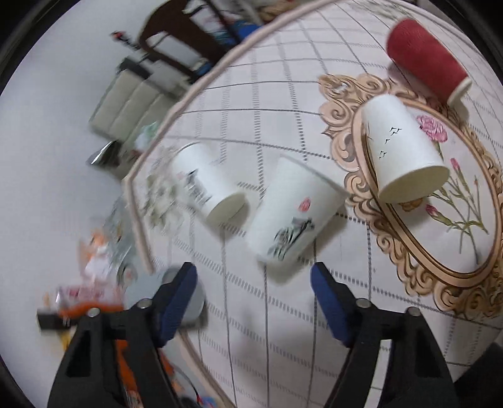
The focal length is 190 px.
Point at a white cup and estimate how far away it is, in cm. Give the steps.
Pixel: (292, 217)
Edge pixels: (262, 201), (319, 233)
Size in the image = √((319 − 262)² + (233 − 201)²) = 65 px
Actual size ≈ 6.0 cm
Depth = focal length × actual size / size in the image = 190 × 6.0 / 65 = 17.5 cm
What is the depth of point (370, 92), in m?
0.184
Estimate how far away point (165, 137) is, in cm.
37.1
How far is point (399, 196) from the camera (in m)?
0.145
